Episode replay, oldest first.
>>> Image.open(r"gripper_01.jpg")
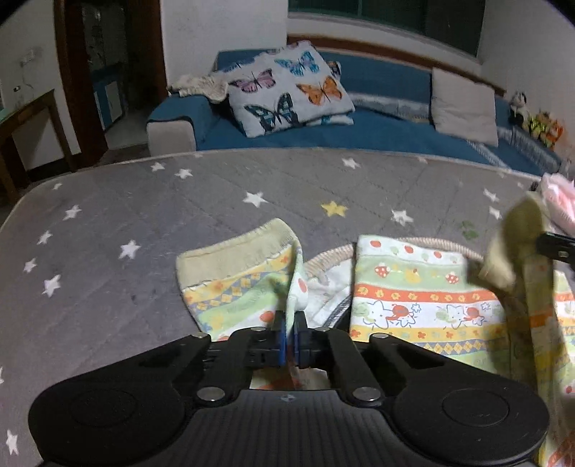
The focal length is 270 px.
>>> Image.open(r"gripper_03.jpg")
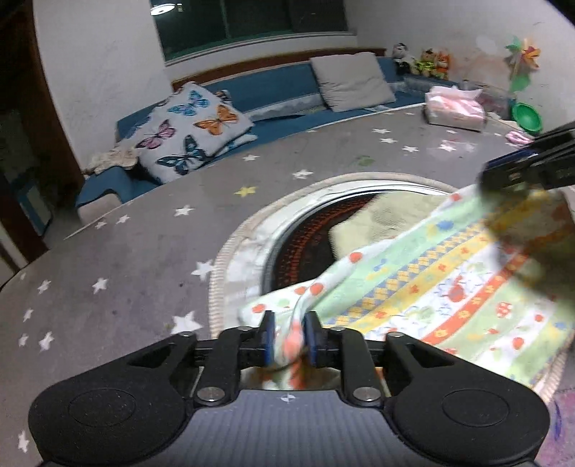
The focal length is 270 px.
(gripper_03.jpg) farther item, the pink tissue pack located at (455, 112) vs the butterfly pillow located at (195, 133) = butterfly pillow
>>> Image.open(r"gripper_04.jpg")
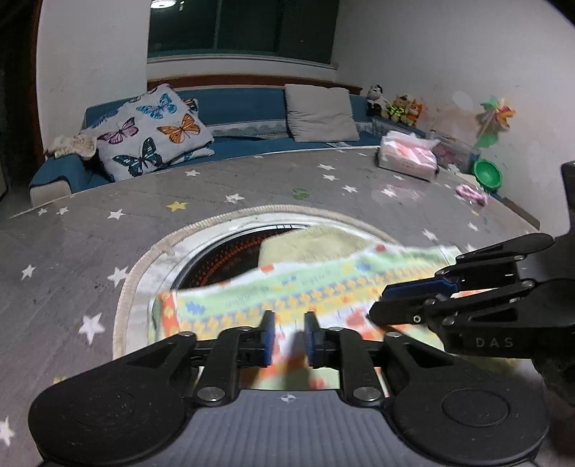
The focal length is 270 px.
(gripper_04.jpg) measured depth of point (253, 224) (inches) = 11.9
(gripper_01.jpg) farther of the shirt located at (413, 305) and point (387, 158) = point (387, 158)
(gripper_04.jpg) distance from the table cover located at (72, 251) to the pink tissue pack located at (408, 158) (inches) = 23.2
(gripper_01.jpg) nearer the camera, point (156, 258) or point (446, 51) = point (156, 258)
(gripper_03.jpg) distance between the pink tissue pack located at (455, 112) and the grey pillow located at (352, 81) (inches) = 62.0
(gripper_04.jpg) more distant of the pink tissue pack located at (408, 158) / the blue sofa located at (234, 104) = blue sofa
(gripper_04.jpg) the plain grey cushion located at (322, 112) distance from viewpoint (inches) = 71.6
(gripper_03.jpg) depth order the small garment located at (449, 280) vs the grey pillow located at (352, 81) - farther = grey pillow
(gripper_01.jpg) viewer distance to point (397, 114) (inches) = 59.0
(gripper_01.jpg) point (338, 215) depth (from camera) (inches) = 10.7
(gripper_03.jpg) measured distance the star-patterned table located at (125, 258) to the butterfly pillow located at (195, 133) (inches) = 45.6
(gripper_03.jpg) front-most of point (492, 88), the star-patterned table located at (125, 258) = star-patterned table located at (125, 258)
